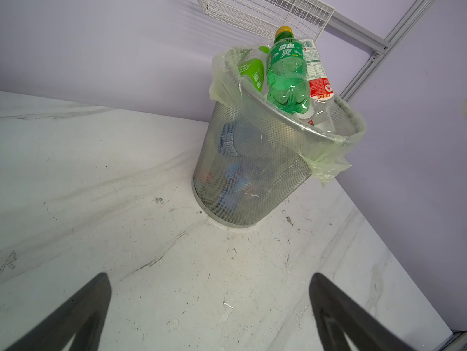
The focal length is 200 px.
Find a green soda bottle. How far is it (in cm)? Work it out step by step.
Position in the image: (289, 88)
Edges: (267, 70), (306, 69)
Span in the image = sqrt((306 - 267)^2 + (70 - 69)^2) = 39 px
Actual span: about 5.7 cm
Depth = focal length * actual span / span in the image = 200 * 5.7 / 39 = 29.2 cm
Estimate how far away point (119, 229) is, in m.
0.375
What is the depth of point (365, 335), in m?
0.062
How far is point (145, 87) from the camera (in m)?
0.595
